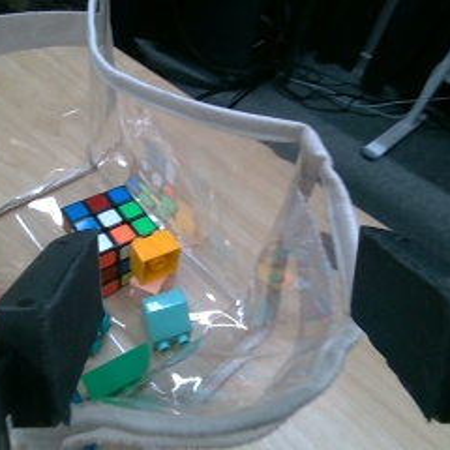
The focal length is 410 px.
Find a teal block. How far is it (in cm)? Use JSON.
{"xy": [164, 308], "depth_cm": 29.7}
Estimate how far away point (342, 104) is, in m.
1.876
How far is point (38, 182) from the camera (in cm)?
40.1
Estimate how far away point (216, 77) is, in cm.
176.4
